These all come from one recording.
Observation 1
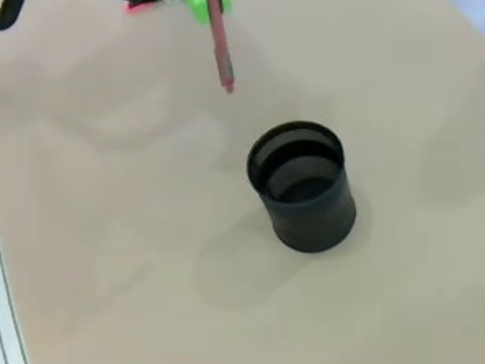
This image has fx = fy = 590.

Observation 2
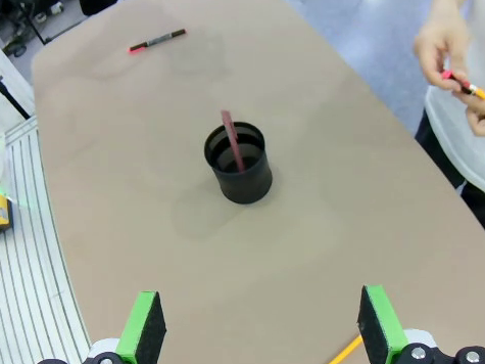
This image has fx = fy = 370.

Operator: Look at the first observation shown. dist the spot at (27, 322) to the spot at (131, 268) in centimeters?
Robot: Approx. 13.3 cm.
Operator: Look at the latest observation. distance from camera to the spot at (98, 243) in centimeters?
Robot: Approx. 56.9 cm.
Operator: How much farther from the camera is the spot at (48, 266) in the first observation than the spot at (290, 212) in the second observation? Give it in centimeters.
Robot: 8.5 cm.
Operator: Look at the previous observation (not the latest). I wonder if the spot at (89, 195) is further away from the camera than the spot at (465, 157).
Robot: Yes.
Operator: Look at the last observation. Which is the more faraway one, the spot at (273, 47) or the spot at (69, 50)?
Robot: The spot at (69, 50).
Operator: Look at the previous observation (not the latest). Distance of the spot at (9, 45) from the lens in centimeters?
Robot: Approx. 84.5 cm.
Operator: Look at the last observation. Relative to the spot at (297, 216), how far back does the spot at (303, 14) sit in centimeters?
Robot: Approx. 157.0 cm.
